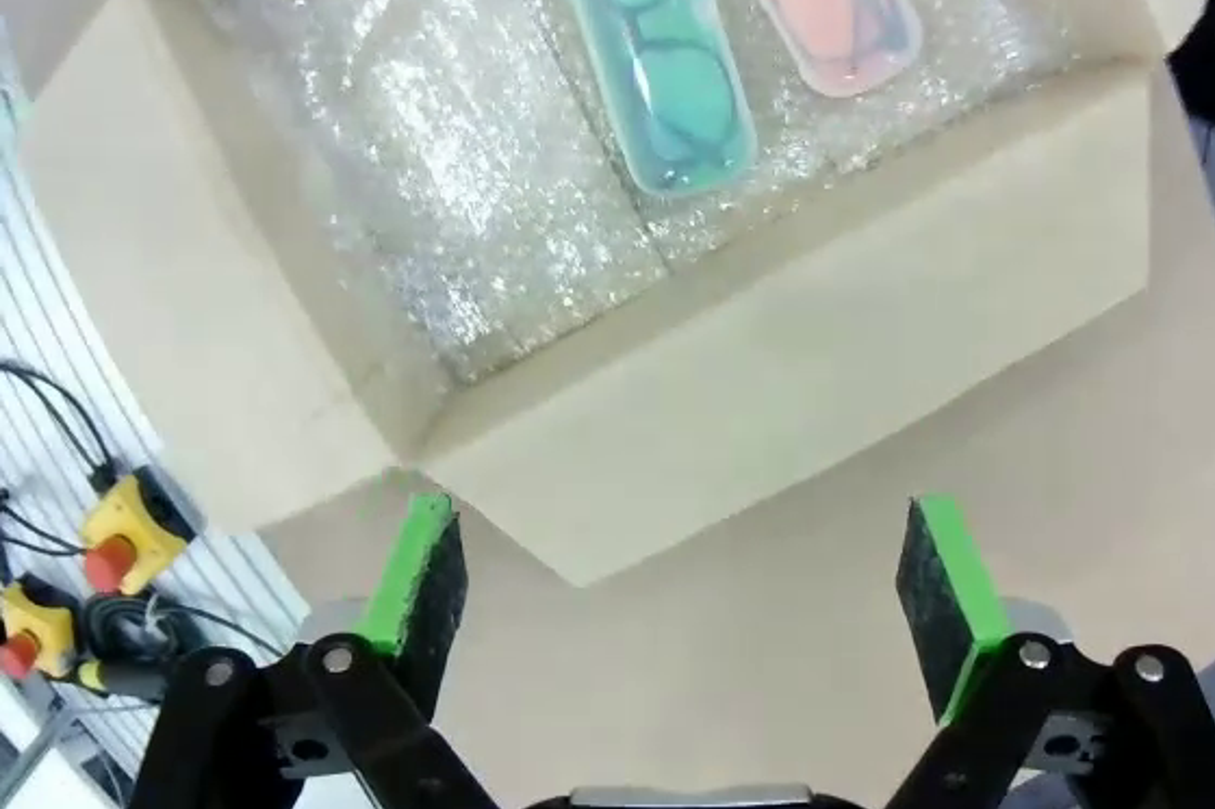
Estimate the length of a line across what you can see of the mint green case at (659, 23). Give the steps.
Physical span ≈ 6.1 cm
Edges: (588, 47), (714, 5)
Span in the image = √((714 − 588)² + (47 − 5)²) = 133 px
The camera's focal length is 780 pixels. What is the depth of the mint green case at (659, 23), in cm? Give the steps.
Depth = focal length × physical span / span in the image = 780 × 6.1 / 133 = 35.8 cm
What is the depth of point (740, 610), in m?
0.442
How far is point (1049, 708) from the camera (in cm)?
8.4
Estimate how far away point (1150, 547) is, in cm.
45.2
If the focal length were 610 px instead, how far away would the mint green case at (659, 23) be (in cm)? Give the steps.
Depth = focal length × physical span / span in the image = 610 × 6.1 / 133 = 28.0 cm
